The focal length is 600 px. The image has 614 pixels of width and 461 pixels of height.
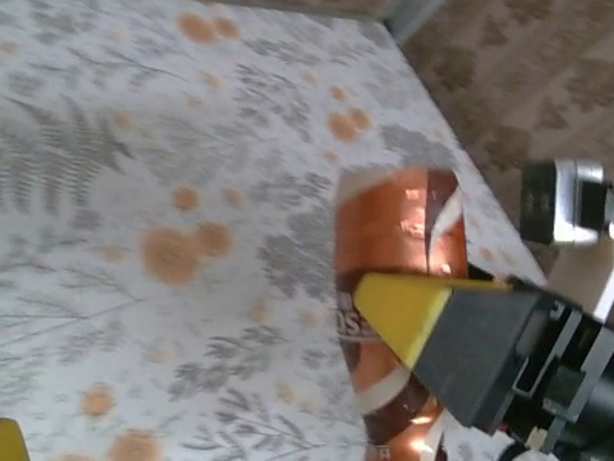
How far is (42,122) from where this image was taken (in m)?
0.432

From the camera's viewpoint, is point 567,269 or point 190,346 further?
point 190,346

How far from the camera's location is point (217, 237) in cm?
47.2

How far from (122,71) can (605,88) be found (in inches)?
22.14

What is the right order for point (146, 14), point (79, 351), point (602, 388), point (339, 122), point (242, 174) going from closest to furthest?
point (602, 388), point (79, 351), point (242, 174), point (146, 14), point (339, 122)

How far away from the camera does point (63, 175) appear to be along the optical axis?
1.376 ft

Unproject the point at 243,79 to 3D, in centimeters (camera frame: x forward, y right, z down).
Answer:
(59.4, -6.2, -15.0)

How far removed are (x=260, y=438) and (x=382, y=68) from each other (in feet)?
1.721

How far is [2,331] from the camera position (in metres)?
0.344

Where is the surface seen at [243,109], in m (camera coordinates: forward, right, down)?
(0.570, -0.060, -0.115)

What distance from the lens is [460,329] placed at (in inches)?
9.23

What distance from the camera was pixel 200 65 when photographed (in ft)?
1.861

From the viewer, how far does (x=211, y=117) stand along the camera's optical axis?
53.9 centimetres

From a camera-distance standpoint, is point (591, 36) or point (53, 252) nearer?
point (53, 252)

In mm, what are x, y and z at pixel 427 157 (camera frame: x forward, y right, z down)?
(721, 145, -88)

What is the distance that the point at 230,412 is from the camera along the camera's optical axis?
15.76 inches

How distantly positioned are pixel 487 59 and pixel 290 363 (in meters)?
0.565

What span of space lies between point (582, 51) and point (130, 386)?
65.8 centimetres

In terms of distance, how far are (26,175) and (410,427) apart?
0.984 ft

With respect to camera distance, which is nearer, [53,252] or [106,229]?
[53,252]

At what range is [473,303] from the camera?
23.3cm

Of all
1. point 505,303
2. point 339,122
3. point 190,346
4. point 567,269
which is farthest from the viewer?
point 339,122

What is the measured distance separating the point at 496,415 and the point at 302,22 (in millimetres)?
582
